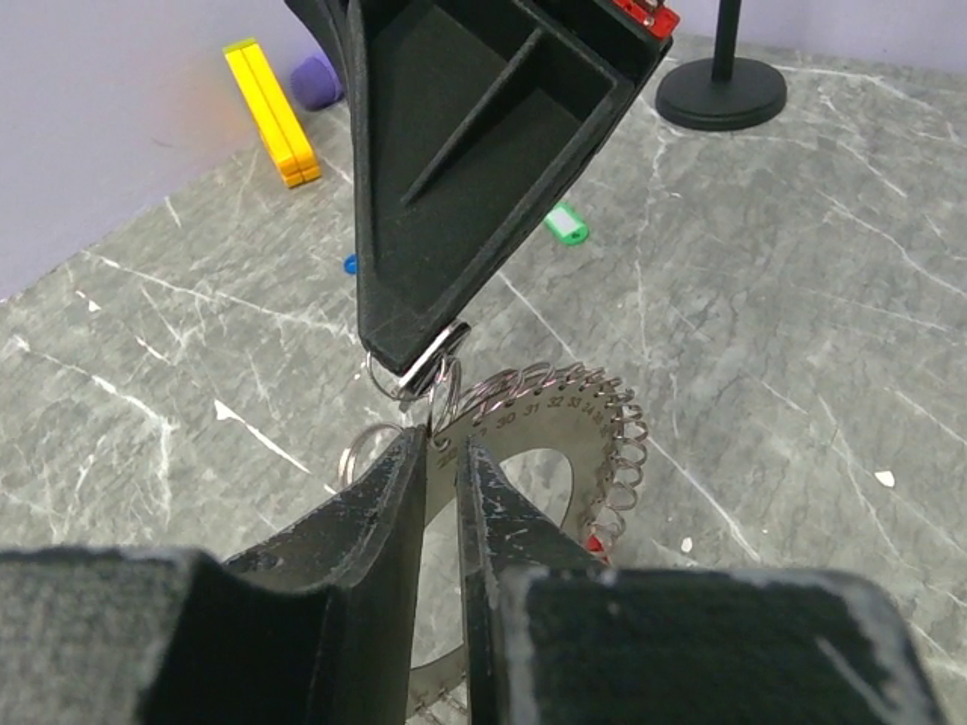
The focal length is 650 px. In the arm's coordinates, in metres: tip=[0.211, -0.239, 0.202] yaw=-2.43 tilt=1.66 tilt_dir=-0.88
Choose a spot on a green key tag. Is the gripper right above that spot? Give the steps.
Green key tag: at (565, 225)
Spot straight below the gripper: (524, 706)
Error right in the image ≈ 0.052 m
Error up in the image ≈ 0.329 m
Image right, in the arm's axes = (cos(yaw), sin(yaw)) = (cos(-2.43), sin(-2.43)) = (-0.757, -0.653)
Image up, in the arm's axes = (-sin(yaw), cos(yaw)) = (0.653, -0.757)
Move = error right · image right + error up · image up = 0.052 · (-0.757, -0.653) + 0.329 · (0.653, -0.757) = (0.175, -0.283) m
Goal = tip + move = (0.211, -0.239) + (0.175, -0.283) = (0.386, -0.522) m
Length of the move = √(0.175² + (-0.283)²) = 0.333 m
Lined up (within 0.02 m)? 0.333 ≥ 0.02, so no
